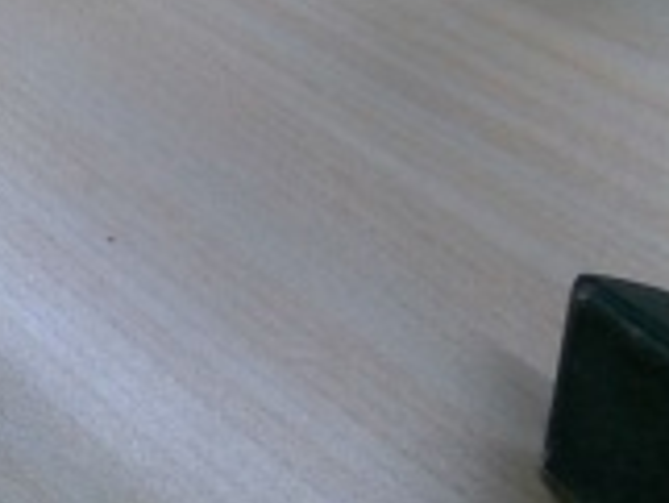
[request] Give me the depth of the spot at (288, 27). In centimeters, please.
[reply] 13.7 centimeters, roughly.
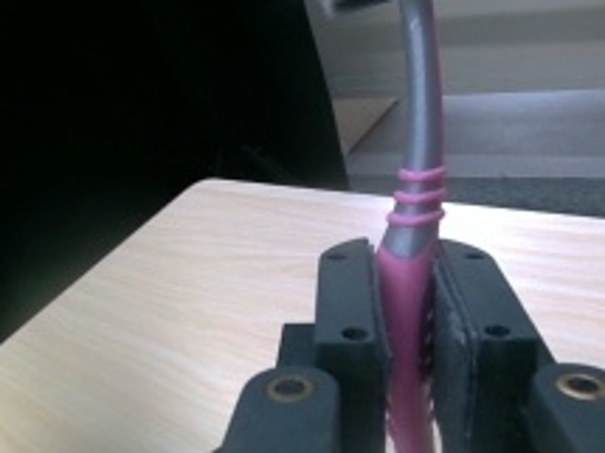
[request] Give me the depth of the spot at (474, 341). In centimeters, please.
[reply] 7.5 centimeters, roughly.
